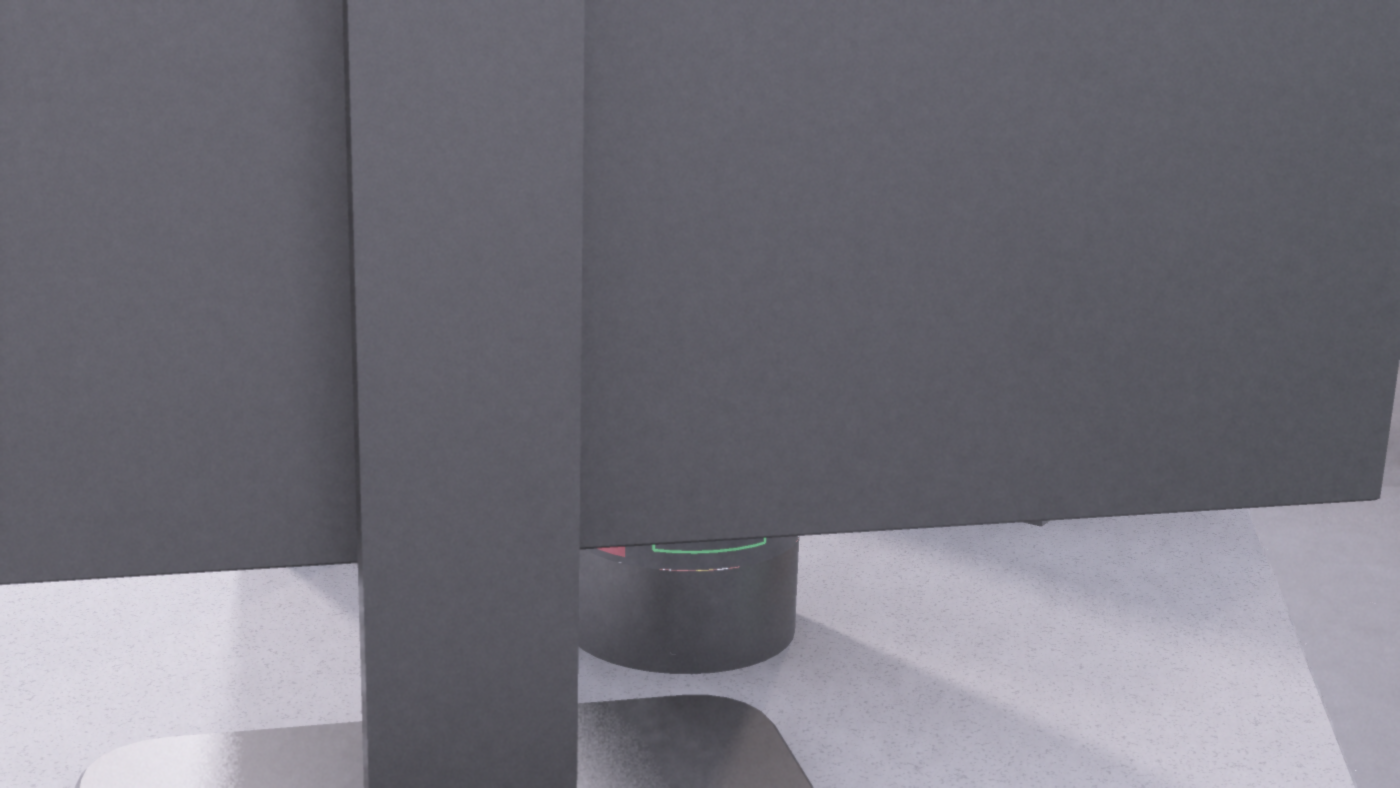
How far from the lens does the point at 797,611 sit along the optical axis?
70.5 centimetres

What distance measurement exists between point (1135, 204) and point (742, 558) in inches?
8.19

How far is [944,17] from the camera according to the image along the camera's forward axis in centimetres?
47.2

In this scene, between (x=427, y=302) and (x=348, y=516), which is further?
(x=348, y=516)

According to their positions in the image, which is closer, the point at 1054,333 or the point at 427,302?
the point at 427,302

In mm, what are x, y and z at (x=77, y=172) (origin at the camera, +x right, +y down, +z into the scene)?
(-150, -53, 431)

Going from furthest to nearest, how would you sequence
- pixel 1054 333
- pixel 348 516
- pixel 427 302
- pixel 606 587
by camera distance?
pixel 606 587
pixel 1054 333
pixel 348 516
pixel 427 302

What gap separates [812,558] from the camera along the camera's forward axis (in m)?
0.76

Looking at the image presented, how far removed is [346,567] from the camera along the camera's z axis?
0.74 m

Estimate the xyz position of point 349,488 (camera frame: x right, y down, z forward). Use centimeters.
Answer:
(-9.2, 2.5, 46.9)

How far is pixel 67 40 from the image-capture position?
0.42 metres

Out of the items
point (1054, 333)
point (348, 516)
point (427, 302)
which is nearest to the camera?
point (427, 302)

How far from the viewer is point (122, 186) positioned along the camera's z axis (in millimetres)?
435

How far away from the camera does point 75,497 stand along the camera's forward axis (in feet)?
1.49

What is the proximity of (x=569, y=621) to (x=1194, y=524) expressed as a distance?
0.43 metres

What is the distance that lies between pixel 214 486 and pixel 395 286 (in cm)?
7.8

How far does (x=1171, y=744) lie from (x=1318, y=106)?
0.22m

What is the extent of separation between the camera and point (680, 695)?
0.61 metres

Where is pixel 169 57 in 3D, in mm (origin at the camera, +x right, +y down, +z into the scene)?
(-127, -81, 429)

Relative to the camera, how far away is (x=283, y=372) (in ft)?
1.50

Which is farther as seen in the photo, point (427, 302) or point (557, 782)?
point (557, 782)

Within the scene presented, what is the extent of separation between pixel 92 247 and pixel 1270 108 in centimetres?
31.9

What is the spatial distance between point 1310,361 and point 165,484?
32.7 cm
